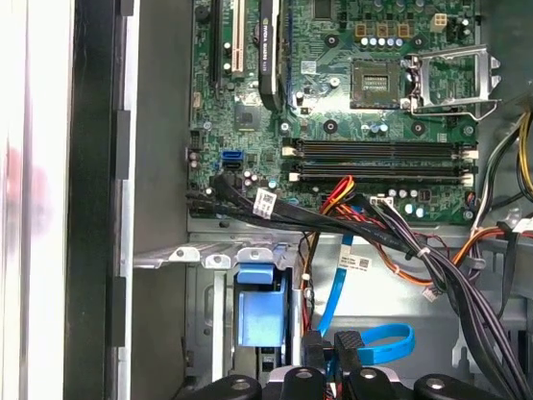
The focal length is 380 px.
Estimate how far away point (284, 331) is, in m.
0.187
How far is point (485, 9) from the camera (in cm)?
32.4
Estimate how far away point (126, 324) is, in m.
0.173
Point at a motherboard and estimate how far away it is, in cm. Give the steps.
Position in the image: (303, 80)
Edge pixels: (192, 93), (470, 95)
Size in pixels = √((470 - 192)² + (95 - 93)²) = 278 px
True size ≈ 23.7 cm
Depth = focal length · true size / size in pixels = 380 · 23.7 / 278 = 32.4 cm
